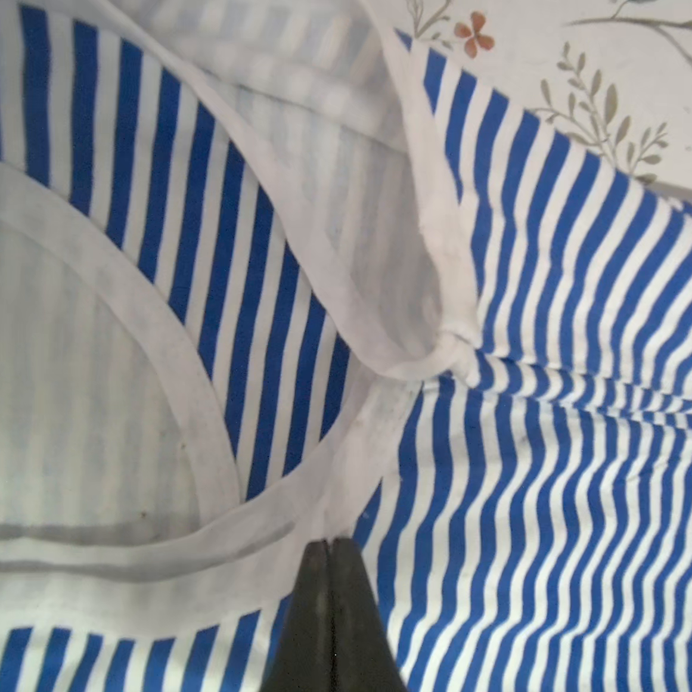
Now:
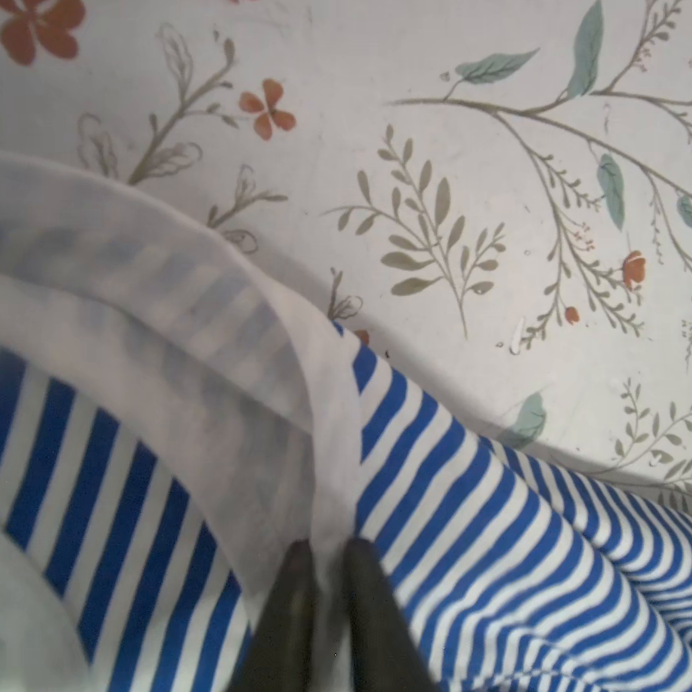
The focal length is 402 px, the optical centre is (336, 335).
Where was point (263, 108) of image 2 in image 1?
[472, 31]
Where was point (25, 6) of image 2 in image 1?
out of view
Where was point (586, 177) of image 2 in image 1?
out of view
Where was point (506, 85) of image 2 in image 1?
[671, 3]
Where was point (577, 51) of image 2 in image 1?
out of view
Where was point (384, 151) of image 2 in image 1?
[563, 63]
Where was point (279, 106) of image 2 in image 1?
[484, 29]
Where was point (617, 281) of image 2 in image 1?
out of view
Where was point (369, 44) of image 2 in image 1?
out of view
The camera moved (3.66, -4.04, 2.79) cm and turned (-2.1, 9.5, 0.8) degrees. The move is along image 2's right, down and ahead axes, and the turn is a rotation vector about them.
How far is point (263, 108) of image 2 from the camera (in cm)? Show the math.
Same point in image 1: (472, 31)
Lens distortion: small, but non-square pixels can throw off triangulation
Estimated depth: about 9.3 cm
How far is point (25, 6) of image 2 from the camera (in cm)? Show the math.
Same point in image 1: out of view, so can't triangulate
Estimated depth: about 7.7 cm
